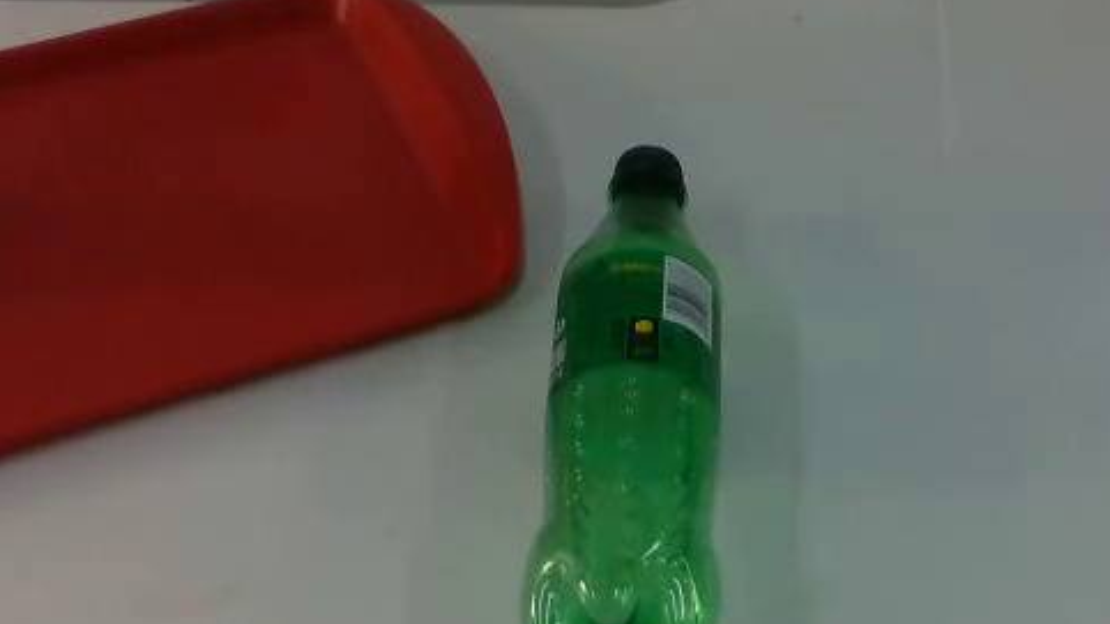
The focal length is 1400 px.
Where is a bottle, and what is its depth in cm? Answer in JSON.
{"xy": [622, 567], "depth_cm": 42.6}
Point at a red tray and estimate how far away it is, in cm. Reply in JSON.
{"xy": [254, 183], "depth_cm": 62.1}
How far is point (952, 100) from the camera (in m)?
0.663
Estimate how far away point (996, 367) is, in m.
0.550
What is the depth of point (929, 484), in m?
0.512
